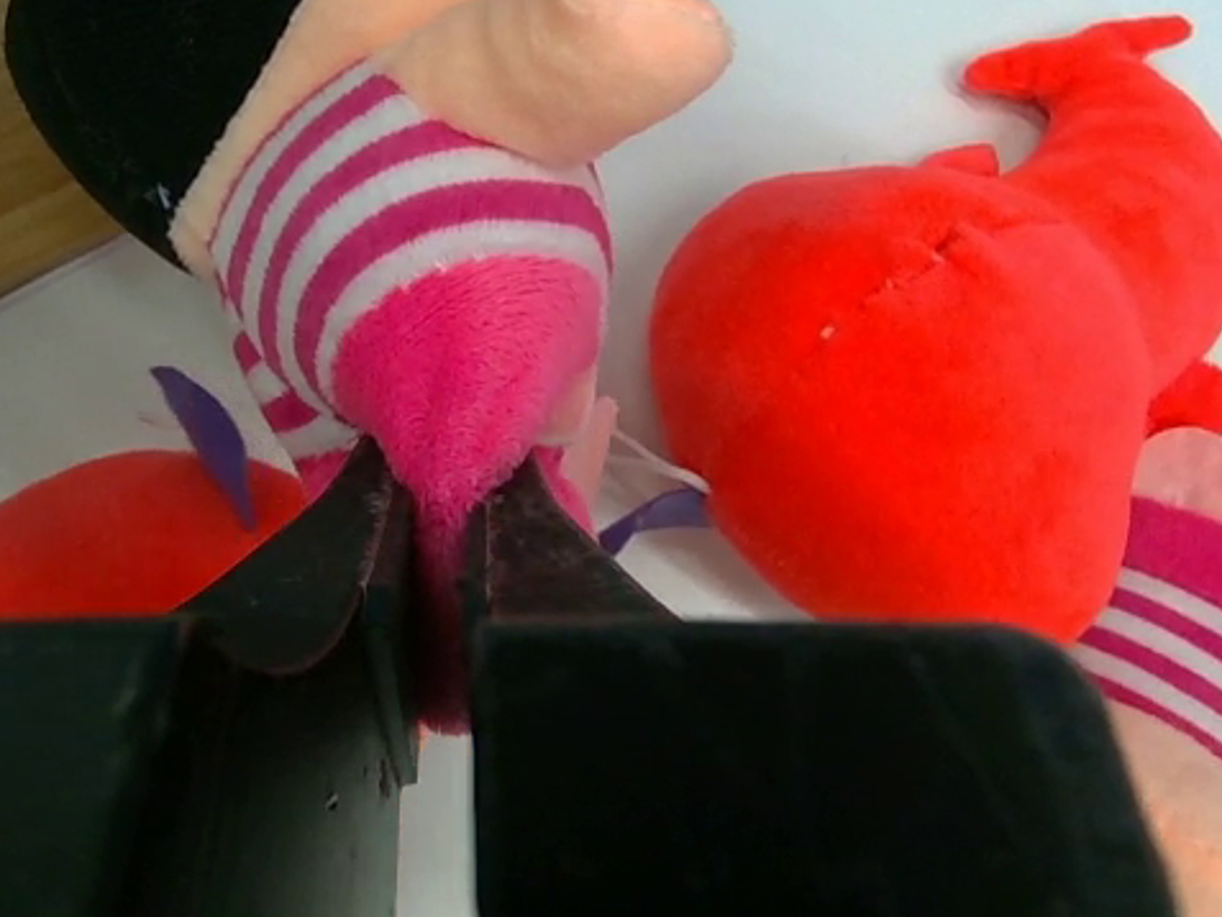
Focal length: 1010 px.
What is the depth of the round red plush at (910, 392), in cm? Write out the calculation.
Physical size ≈ 10.8 cm
Endpoints: (653, 368), (1140, 415)
Size in the image = √((1140 - 653)² + (415 - 368)²) = 489 px
Depth = focal length × physical size / size in the image = 1010 × 10.8 / 489 = 22.3 cm
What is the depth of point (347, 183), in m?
0.120
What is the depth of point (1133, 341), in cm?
22.4
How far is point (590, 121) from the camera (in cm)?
11.3
